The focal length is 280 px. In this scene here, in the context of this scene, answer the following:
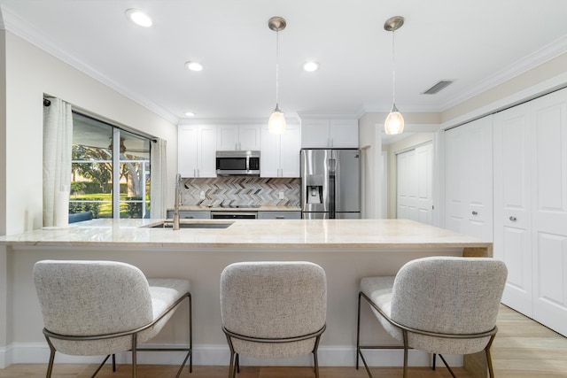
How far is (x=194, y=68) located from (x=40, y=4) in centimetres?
112

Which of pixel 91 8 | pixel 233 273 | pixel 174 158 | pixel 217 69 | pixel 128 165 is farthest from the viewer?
pixel 174 158

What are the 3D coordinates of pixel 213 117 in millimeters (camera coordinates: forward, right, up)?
(4516, -1123, 1159)

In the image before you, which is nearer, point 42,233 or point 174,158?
point 42,233

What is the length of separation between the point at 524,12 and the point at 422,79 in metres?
1.11

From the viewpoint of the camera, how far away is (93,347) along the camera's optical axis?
1.25 metres

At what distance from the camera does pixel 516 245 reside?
8.91ft

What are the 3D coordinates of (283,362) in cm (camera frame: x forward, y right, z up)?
(185, 0, -115)

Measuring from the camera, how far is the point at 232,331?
1.26m

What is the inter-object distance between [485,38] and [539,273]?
2066 millimetres

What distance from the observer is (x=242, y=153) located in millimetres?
4539

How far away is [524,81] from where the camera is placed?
2.56 m

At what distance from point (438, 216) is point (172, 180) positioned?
158 inches

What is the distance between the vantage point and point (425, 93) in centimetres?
336

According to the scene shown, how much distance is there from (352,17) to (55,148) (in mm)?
2398

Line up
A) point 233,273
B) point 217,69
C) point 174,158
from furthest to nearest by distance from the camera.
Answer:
point 174,158, point 217,69, point 233,273

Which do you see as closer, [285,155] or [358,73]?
[358,73]

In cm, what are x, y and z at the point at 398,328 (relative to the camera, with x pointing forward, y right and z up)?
(131, 54, -66)

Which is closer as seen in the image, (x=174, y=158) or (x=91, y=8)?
(x=91, y=8)

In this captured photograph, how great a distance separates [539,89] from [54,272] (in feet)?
11.8

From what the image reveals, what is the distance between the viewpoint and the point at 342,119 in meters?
4.25

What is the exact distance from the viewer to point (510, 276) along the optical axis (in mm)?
2834

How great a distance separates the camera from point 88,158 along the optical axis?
296 centimetres
